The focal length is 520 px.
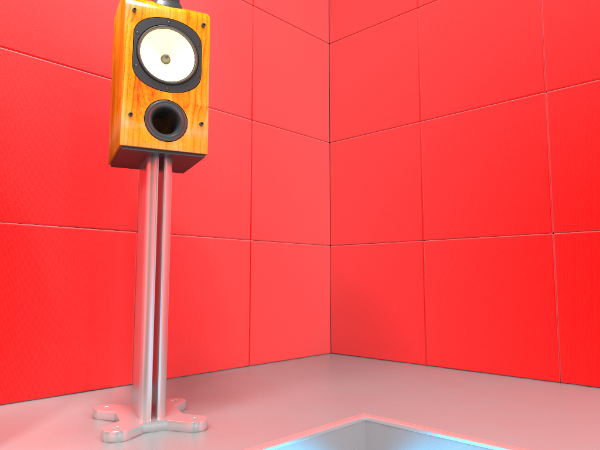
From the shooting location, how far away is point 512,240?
1.87 m

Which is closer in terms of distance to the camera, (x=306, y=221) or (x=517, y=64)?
(x=517, y=64)

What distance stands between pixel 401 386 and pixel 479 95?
3.71 feet

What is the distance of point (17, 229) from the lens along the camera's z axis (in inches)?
58.2

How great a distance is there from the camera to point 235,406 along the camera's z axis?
1401mm

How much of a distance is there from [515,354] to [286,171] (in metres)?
1.16

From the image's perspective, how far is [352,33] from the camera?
2.47m

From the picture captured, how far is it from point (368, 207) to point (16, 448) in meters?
1.64

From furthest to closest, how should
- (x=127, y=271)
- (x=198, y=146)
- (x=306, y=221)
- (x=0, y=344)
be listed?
(x=306, y=221), (x=127, y=271), (x=0, y=344), (x=198, y=146)

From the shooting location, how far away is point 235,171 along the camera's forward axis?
81.8 inches

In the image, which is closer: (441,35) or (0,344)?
(0,344)

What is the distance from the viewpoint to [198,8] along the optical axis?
2002mm

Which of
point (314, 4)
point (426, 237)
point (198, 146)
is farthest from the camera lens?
point (314, 4)

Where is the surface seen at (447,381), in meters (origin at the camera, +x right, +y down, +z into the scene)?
(0.50, 0.53, 1.75)

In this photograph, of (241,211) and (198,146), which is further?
(241,211)

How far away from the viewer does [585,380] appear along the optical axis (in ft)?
5.50

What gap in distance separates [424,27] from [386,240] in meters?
0.92

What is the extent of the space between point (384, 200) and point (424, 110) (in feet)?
1.36

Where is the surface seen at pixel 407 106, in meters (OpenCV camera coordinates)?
(0.46, -0.51, 2.23)

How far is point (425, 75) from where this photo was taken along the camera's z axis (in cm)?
218

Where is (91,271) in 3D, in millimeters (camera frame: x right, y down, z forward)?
(-651, 146, 1624)

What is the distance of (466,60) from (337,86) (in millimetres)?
661

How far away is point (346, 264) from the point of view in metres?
2.39
